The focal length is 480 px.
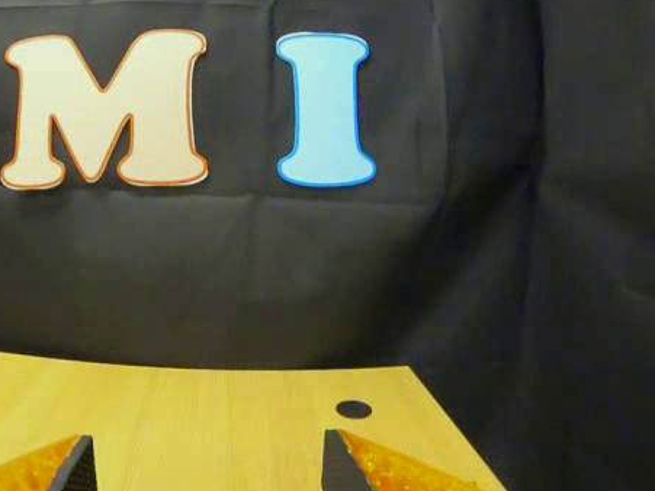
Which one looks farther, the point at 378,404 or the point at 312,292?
the point at 312,292

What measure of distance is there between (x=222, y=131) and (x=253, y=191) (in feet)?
0.393

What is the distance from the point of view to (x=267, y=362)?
31.96 inches

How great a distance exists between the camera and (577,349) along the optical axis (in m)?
0.800

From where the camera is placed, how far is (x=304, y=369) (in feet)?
2.731

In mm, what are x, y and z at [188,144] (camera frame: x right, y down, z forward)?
(-215, -186, 725)

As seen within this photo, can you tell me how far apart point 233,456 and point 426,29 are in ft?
2.810

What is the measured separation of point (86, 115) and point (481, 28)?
757mm

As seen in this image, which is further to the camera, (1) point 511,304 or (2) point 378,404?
(1) point 511,304

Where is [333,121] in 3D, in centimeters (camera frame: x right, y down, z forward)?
(1.7, -23.3, 77.8)

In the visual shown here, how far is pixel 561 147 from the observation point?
33.40 inches

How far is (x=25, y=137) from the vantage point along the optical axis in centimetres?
65.7

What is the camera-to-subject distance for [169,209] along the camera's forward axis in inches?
28.68

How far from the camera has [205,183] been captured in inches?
29.08

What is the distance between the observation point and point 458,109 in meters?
0.829

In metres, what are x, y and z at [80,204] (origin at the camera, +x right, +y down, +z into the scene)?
(-0.391, -0.082, 0.694)

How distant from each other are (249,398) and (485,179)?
0.599 meters

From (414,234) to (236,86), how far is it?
411 millimetres

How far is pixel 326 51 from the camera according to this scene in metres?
0.765

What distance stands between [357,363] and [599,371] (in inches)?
18.27
